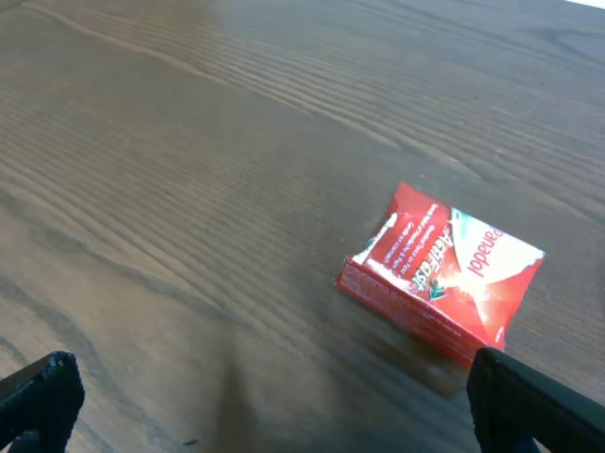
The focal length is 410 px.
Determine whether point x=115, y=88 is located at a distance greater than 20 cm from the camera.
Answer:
Yes.
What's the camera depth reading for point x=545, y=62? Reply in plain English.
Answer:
The depth is 40.8 cm.
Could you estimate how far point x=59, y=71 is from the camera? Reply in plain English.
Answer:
Close to 35.2 cm.
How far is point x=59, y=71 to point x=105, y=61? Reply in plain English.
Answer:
Straight line: 4.1 cm.
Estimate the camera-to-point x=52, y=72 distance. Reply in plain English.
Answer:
Estimated at 35.0 cm.
